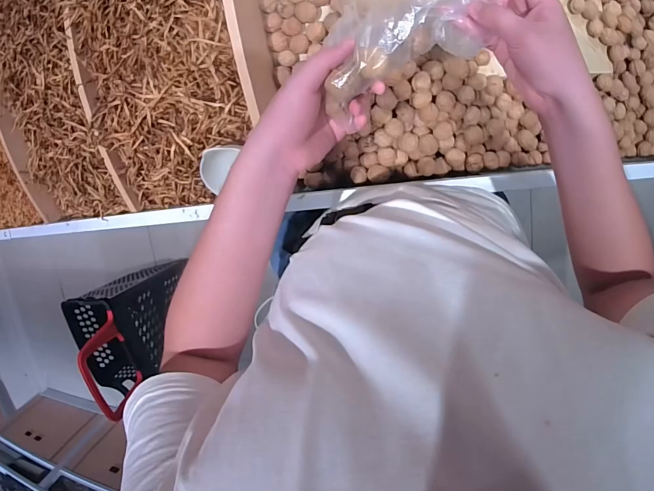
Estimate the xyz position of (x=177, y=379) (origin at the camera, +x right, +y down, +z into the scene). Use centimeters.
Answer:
(-13.6, 12.1, 33.0)

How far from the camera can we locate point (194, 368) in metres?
0.381

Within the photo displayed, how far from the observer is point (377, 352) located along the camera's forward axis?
0.273 meters

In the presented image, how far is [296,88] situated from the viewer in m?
0.317

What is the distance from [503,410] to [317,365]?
0.132 meters

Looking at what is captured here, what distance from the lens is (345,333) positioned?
299 mm

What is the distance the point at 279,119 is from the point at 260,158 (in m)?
0.040

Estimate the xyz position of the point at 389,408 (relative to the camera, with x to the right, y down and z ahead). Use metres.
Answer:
(0.036, 0.102, 0.234)

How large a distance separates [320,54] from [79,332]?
58.16 inches

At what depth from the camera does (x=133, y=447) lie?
0.914 feet

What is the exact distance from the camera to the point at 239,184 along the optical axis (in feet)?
1.176

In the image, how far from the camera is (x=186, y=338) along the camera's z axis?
0.381 meters

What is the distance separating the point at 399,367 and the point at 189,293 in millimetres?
225

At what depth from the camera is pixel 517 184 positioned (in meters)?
0.535

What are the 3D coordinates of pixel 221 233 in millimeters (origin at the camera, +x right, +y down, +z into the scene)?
(-99, -10, 368)

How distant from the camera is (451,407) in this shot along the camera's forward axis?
215mm

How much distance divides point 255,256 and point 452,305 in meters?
0.199

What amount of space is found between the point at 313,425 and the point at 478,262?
0.170 meters
